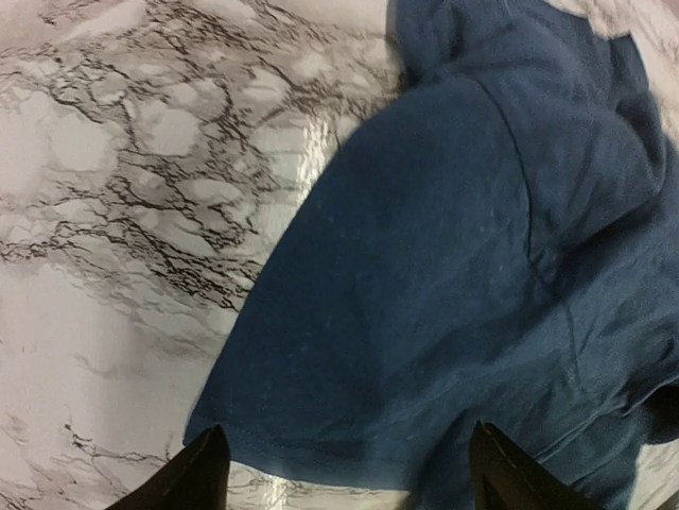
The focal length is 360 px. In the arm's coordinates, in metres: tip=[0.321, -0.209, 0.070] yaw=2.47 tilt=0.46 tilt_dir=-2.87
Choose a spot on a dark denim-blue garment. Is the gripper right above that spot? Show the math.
Dark denim-blue garment: pixel (474, 266)
Spot straight below the gripper: (311, 377)
Gap right in the picture: about 0.079 m
Gap up in the picture: about 0.046 m
Picture right, in the arm's axes = (cos(yaw), sin(yaw)) = (cos(2.47), sin(2.47)) = (-0.783, 0.622)
Picture up, in the arm's axes = (-sin(yaw), cos(yaw)) = (-0.622, -0.783)
Move = gap right * picture right + gap up * picture up = 0.079 * (-0.783, 0.622) + 0.046 * (-0.622, -0.783) = (-0.090, 0.013) m
Target = tip + move = (0.321, -0.209) + (-0.090, 0.013) = (0.231, -0.196) m
Length of the move = sqrt((-0.090)^2 + 0.013^2) = 0.091 m
Lined up (within 0.02 m)? 0.091 >= 0.02, so no
